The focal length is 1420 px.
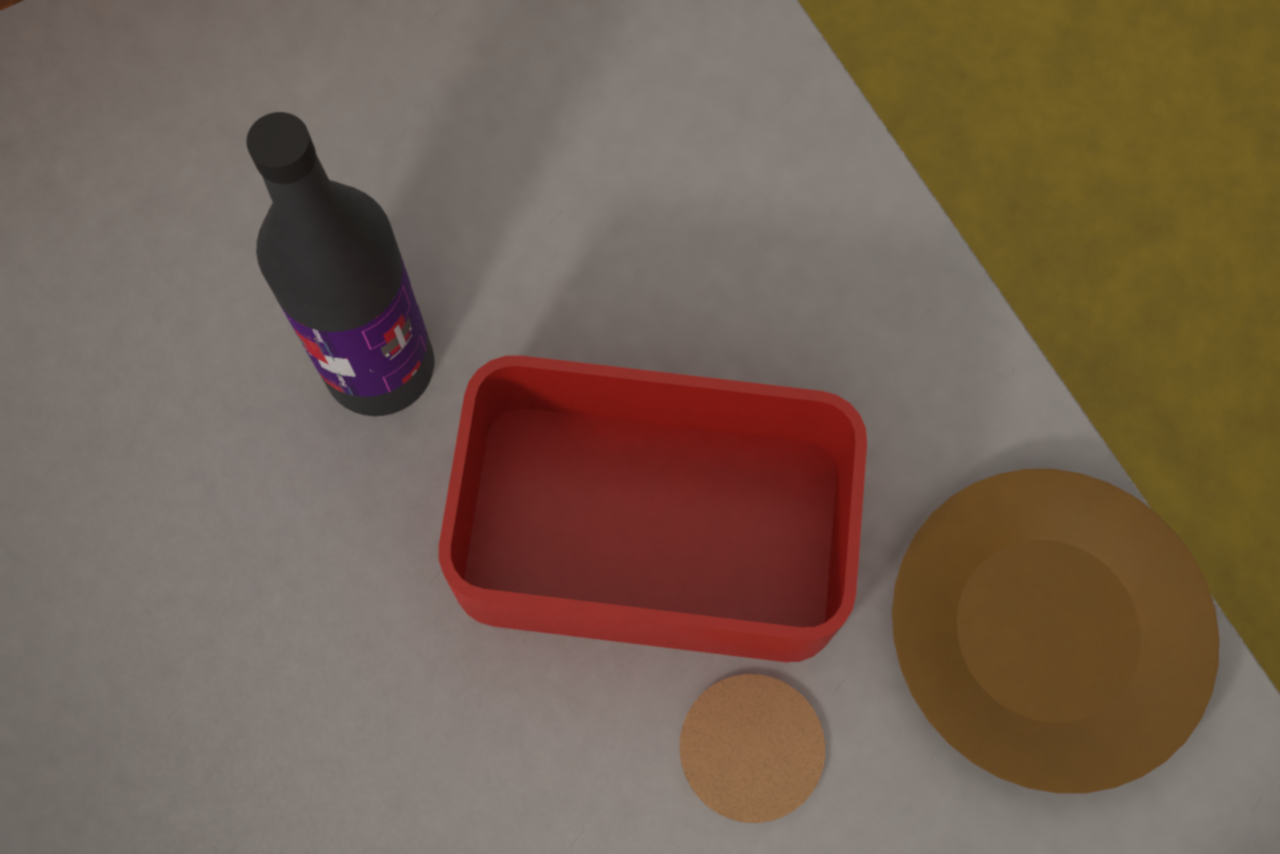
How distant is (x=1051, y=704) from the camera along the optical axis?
2.942ft

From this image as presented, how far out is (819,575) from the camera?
3.025 feet

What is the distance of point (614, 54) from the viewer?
1.046 meters

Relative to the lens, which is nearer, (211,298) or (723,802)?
(723,802)

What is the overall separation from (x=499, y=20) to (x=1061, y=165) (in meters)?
0.991

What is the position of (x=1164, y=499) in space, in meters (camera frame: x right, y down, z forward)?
(0.617, 0.085, 1.672)

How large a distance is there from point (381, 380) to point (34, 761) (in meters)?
0.318

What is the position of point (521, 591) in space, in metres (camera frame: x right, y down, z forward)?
(-0.076, 0.106, 0.916)

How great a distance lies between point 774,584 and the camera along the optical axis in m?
0.920

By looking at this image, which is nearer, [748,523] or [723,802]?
[723,802]

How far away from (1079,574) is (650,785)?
12.18 inches

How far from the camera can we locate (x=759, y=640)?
0.845 m

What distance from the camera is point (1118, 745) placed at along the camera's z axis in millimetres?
881

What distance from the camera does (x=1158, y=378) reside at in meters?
1.720

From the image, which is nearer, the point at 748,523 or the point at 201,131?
the point at 748,523

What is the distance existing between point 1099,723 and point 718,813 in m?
0.246

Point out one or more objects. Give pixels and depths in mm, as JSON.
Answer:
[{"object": "plate", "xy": [1055, 631], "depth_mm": 911}, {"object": "coaster", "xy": [752, 748], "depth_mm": 886}]

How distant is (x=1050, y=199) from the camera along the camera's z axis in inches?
70.63
